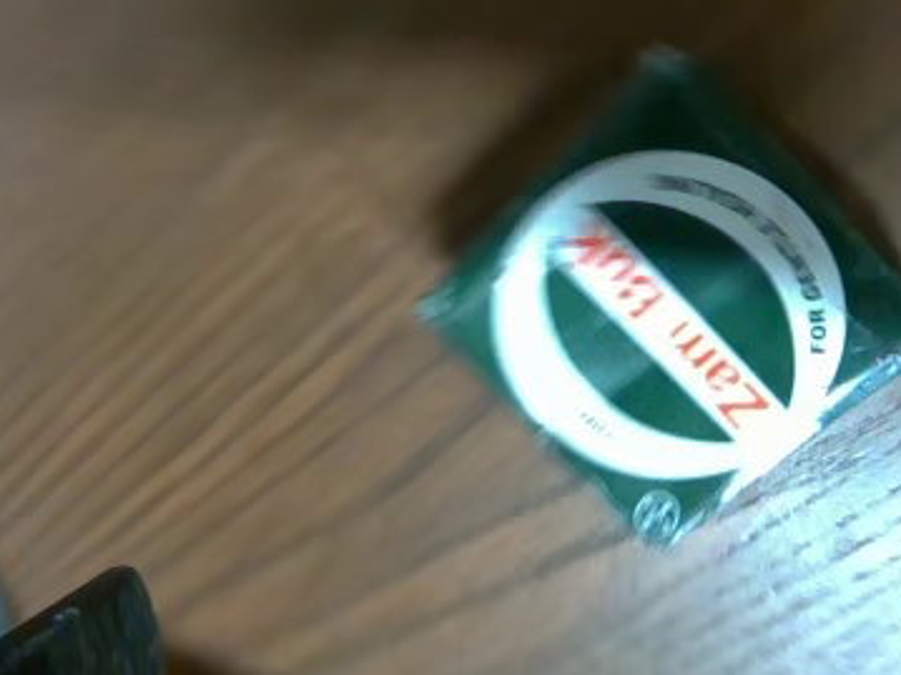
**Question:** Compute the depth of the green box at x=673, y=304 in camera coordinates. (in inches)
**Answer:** 5.1

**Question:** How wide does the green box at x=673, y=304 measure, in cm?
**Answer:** 6.0

